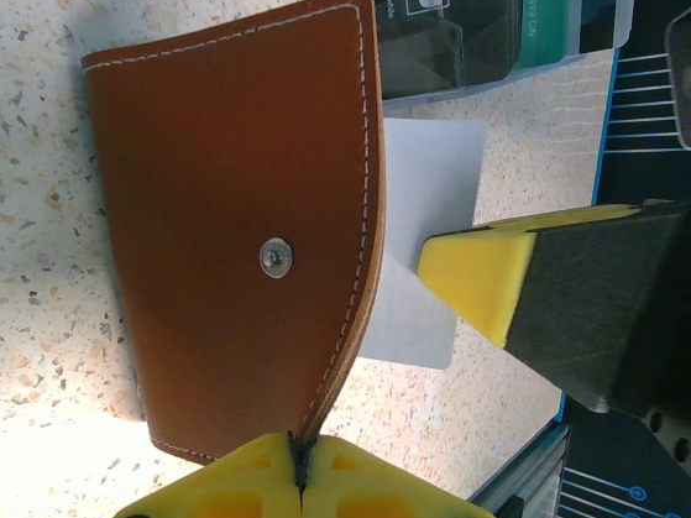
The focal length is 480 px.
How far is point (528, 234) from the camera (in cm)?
13.5
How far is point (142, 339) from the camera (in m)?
0.132
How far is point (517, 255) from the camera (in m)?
0.136
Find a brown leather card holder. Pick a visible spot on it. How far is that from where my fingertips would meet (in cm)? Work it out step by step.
Where the fingertips would meet: at (301, 465), depth ≈ 9.3 cm
Brown leather card holder: at (239, 137), depth ≈ 10.5 cm
Forward = object depth − fingertip depth = 10.5 − 9.3 = 1.2 cm
Right of the fingertips ≈ -1.3 cm
Down from the fingertips ≈ -6.7 cm
Straight-line distance = √(forward² + right² + down²) = √(1.2² + (-1.3)² + (-6.7)²) = 6.9 cm
